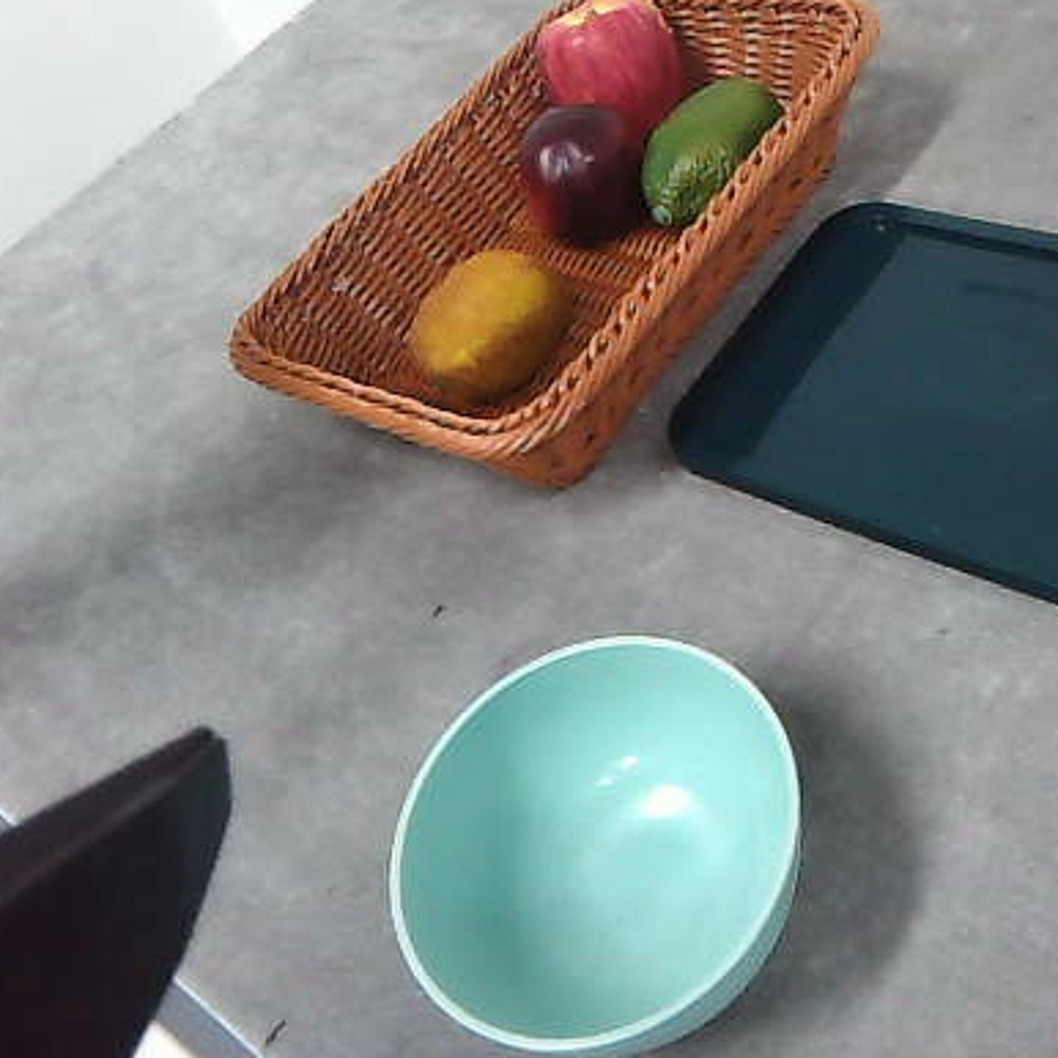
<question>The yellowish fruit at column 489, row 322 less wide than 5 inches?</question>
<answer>Yes</answer>
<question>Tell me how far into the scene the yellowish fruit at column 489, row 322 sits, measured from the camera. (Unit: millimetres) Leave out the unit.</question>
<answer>508</answer>
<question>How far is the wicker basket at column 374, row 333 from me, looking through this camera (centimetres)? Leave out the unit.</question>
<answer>57.9</answer>
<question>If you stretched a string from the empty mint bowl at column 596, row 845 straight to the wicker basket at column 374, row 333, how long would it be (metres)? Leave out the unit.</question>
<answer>0.290</answer>
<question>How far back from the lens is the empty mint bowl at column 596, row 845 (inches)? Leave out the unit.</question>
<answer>15.2</answer>
